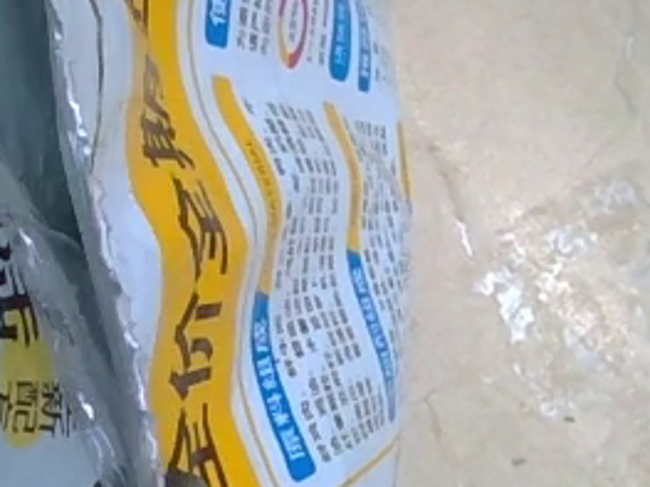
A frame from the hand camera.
What is the depth value of the spot at column 127, row 473? Report lengths in centimeters. Roughly is fine. Format: JSON
Answer:
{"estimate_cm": 12}
I want the one farther from the camera, the spot at column 154, row 468 or the spot at column 500, row 349. Format: JSON
Answer:
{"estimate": "spot at column 500, row 349"}
Estimate the distance between the camera and the spot at column 611, row 334. Report lengths in centimeters. Roughly is fine. Format: JSON
Answer:
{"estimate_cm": 44}
Tell me how far into the scene the spot at column 599, row 258 sits, measured from the camera. Report lengths in centimeters. Roughly is fine. Format: JSON
Answer:
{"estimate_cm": 44}
